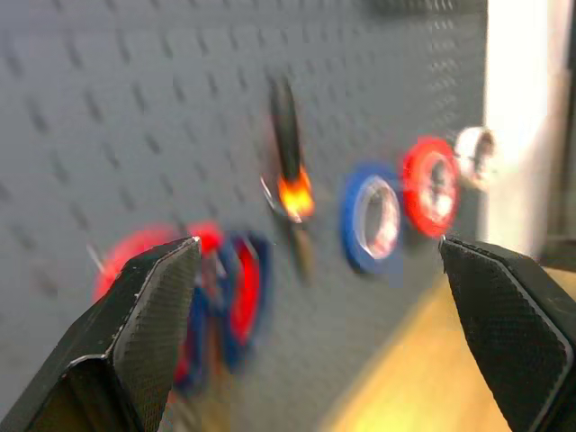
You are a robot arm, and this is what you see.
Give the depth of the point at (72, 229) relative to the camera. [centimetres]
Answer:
approx. 17.7 cm
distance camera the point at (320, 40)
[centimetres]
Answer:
approx. 29.2 cm
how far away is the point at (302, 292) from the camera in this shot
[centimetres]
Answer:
approx. 30.9 cm
